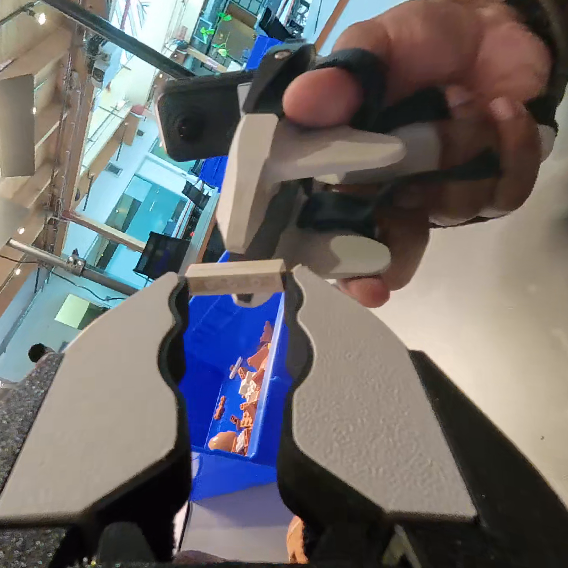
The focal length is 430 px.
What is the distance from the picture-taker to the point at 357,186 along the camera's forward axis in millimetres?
201

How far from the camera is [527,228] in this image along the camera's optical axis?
9.52 inches

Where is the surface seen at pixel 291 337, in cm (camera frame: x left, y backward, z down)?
(-0.1, -10.8, 1.3)

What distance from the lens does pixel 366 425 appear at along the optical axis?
0.253ft

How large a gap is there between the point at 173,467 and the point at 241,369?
1.487 ft

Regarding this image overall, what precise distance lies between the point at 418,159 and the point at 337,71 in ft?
0.167

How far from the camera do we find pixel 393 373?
0.293 ft

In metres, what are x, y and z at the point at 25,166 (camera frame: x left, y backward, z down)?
(0.543, -0.857, -0.246)

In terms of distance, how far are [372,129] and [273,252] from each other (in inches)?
2.55

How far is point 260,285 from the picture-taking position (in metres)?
0.136

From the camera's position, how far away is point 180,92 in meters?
0.242

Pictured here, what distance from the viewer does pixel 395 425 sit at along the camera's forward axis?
0.078 meters

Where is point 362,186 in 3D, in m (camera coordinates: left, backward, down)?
(-0.034, -0.201, -0.043)

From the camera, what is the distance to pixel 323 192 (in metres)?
0.208

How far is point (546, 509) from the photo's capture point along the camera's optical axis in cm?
6.6
